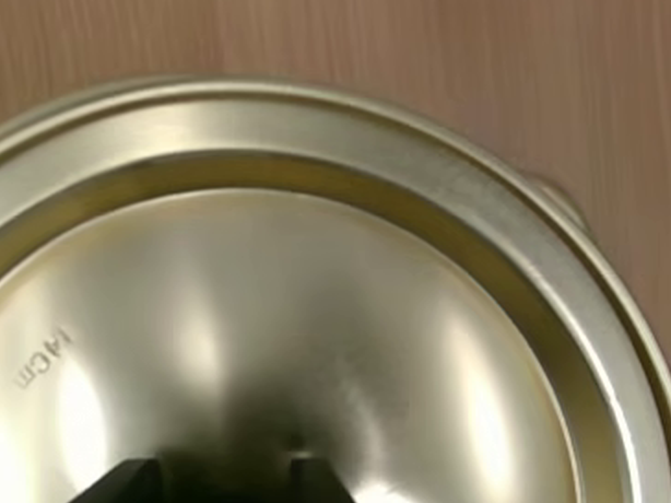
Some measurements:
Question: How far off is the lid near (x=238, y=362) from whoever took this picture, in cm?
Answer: 13.5 centimeters

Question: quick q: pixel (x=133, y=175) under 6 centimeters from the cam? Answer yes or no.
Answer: no

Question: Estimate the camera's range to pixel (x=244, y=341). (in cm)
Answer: 13.6 centimeters

